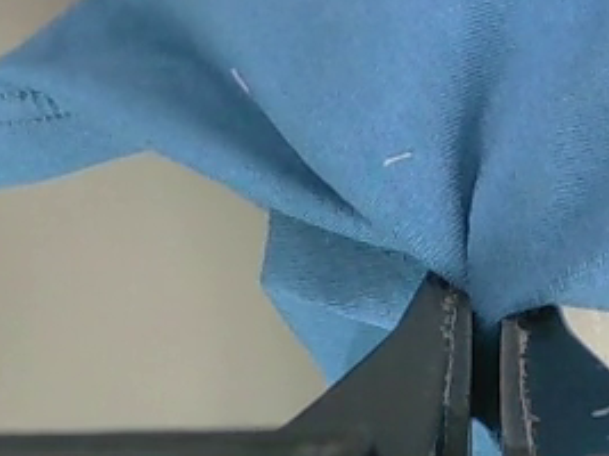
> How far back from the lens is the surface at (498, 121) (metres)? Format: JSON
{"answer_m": 0.140}
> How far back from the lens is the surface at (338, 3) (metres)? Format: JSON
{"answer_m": 0.155}
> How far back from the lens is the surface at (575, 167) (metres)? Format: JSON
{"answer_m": 0.135}
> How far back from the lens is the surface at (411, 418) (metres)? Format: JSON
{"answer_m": 0.082}
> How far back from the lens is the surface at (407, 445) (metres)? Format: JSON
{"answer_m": 0.075}
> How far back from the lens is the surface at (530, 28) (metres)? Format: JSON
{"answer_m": 0.145}
